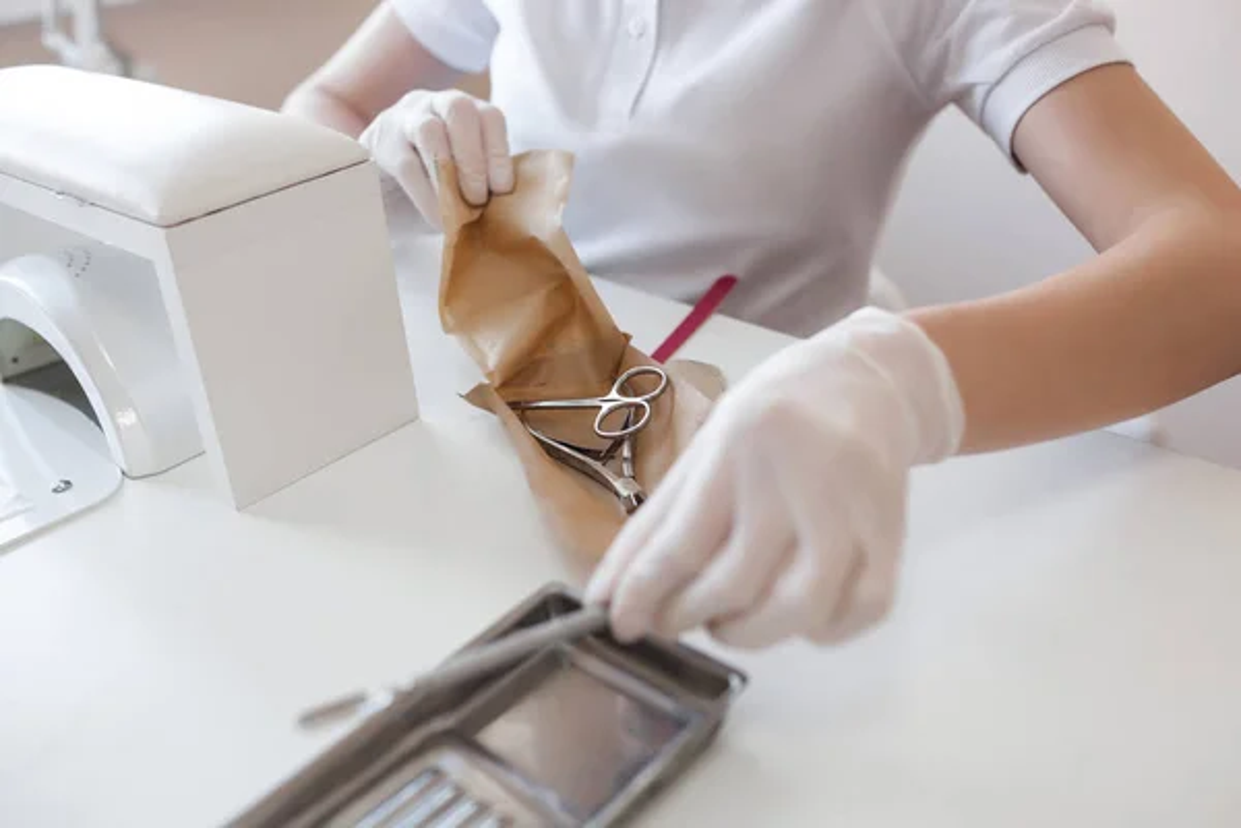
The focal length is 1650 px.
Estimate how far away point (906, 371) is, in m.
0.686
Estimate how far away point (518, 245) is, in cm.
85.3
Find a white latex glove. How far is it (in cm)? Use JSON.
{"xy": [789, 495], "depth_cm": 63.0}
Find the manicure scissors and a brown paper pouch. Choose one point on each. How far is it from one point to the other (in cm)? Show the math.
Manicure scissors: pixel (611, 402), depth ≈ 79.7 cm
Brown paper pouch: pixel (551, 346), depth ≈ 84.6 cm
Difference in the image plane ≈ 4.3 cm
Depth difference = 84.6 - 79.7 = 4.9 cm
Distance = √(difference in the image plane² + depth difference²) = √(4.3² + 4.9²) = 6.5 cm
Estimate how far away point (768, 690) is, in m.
0.673
